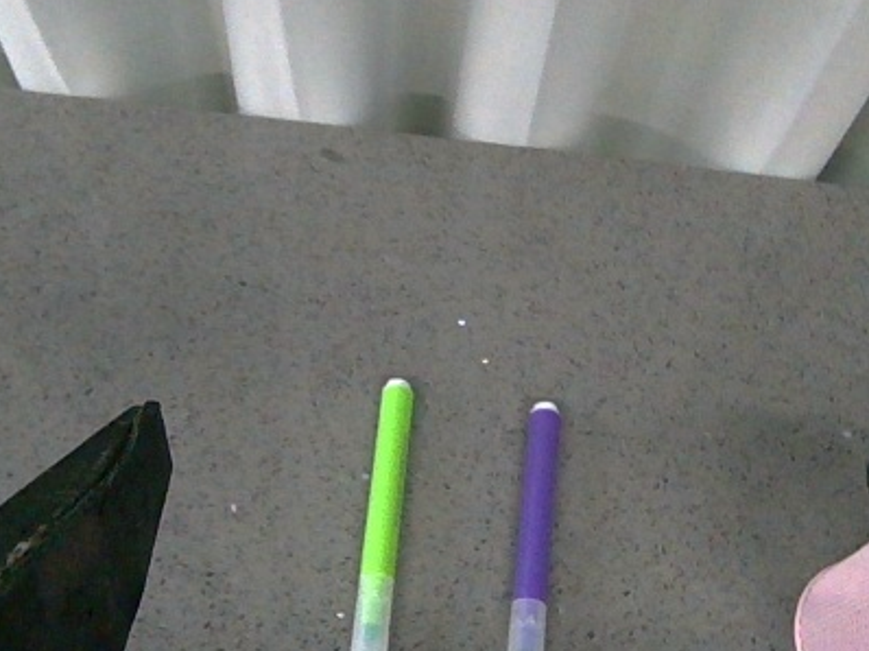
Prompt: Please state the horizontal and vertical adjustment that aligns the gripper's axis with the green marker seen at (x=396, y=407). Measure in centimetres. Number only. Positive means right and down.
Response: -3, 21

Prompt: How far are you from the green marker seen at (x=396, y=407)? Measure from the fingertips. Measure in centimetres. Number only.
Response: 33

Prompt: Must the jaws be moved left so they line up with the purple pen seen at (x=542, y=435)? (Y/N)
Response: N

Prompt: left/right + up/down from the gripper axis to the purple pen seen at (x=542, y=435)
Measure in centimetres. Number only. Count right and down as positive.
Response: 5, 22

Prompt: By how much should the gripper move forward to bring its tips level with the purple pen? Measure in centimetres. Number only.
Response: 25

